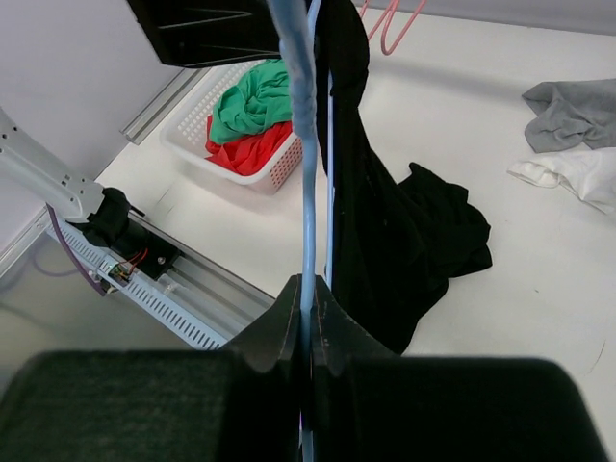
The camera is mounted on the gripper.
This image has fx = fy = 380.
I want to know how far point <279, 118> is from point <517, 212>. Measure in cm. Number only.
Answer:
39.9
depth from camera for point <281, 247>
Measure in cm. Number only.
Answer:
63.5
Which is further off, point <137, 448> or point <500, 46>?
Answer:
point <500, 46>
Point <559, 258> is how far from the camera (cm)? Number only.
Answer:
51.2
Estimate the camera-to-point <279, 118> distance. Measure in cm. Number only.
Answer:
62.2
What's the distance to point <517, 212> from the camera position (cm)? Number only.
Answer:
55.8
